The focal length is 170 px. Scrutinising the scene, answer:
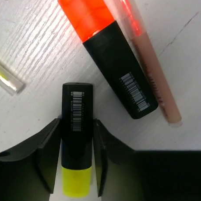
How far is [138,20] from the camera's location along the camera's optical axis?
0.125m

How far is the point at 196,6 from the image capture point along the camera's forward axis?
0.130 meters

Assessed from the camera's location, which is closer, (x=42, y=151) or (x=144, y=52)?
(x=42, y=151)

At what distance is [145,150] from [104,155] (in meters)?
0.093

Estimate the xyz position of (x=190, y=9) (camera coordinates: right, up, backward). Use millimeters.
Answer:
(64, 65, -130)

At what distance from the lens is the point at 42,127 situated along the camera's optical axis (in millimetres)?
149

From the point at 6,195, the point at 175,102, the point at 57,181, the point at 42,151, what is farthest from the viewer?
the point at 57,181

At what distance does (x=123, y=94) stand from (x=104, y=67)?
0.026m

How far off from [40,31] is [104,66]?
55mm

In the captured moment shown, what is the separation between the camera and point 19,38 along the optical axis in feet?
0.415

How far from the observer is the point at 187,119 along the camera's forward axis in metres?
0.156

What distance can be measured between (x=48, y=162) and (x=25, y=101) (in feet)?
0.208

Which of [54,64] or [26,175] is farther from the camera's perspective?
[54,64]

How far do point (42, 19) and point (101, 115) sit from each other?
0.291ft

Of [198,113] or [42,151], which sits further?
[198,113]

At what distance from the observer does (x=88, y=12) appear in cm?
11.1

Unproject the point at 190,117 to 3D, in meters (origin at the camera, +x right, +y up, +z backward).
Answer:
(0.077, -0.015, -0.156)

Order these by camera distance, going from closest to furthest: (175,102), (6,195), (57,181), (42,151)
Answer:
(6,195)
(42,151)
(175,102)
(57,181)

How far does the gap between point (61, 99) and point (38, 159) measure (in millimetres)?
69

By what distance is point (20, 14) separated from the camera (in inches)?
4.80

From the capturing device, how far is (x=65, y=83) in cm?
13.8

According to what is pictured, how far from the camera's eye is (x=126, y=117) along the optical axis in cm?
15.1

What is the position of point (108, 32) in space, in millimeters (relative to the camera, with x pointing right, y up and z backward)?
(5, 46, -116)
